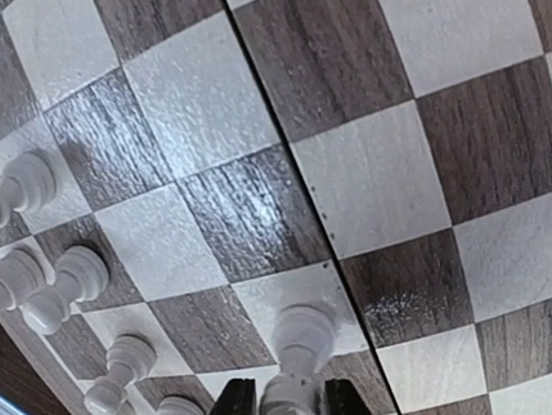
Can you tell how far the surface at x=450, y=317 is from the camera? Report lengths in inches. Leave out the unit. 4.1
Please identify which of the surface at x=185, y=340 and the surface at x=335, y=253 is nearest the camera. surface at x=335, y=253
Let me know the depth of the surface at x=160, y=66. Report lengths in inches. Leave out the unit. 3.6
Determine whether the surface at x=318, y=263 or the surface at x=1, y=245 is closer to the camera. surface at x=318, y=263
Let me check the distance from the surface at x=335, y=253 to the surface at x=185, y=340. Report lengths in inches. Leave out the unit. 2.2
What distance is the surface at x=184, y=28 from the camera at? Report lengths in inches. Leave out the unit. 3.4
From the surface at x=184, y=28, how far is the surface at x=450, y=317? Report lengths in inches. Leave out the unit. 3.7
